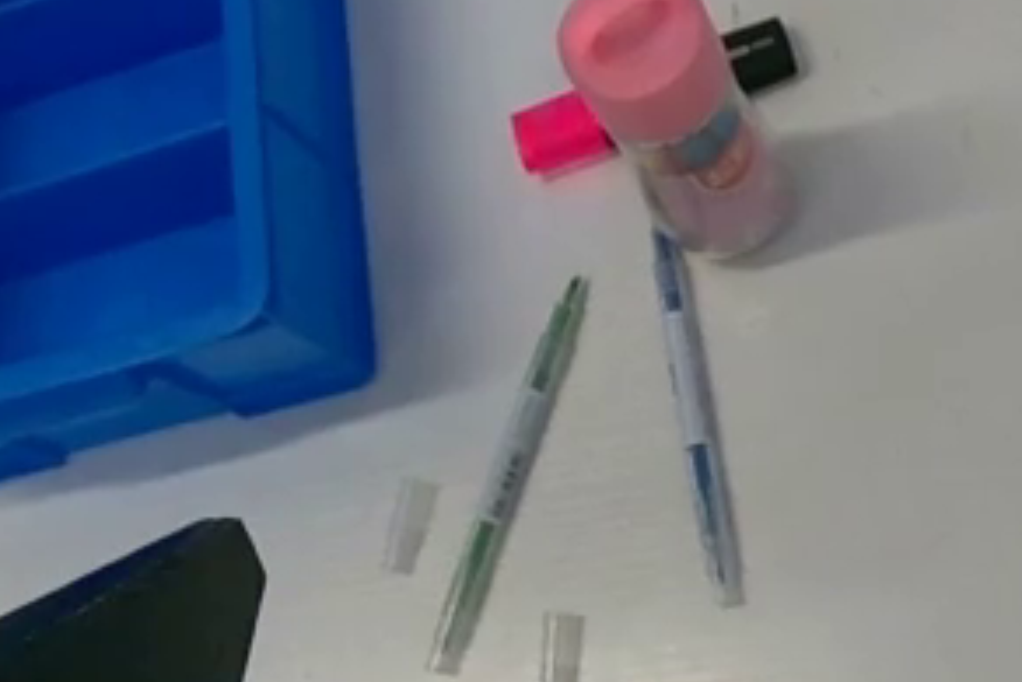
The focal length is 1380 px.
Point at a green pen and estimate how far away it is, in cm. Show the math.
Pixel: (502, 494)
Endpoints: (438, 673), (578, 277)
Apparent span = sqrt((578 - 438)^2 + (673 - 277)^2) = 420 px
Real span: about 14.6 cm
Distance from the camera = focal length * real span / apparent span = 1380 * 14.6 / 420 = 48.0 cm
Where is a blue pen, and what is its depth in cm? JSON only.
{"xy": [687, 375], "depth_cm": 46.7}
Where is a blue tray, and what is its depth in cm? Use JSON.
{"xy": [75, 232], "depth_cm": 52.8}
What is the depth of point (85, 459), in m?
0.526
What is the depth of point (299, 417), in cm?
50.7
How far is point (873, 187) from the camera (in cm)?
47.3
